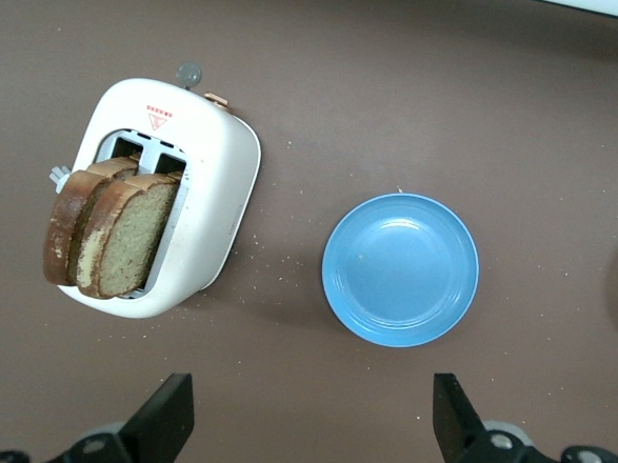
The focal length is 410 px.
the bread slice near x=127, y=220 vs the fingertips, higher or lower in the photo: higher
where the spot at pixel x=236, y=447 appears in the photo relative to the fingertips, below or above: below
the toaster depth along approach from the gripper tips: 8 in
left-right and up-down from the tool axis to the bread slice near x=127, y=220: left 6 in / up 2 in
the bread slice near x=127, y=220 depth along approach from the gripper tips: 6 in
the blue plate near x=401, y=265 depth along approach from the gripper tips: 14 in
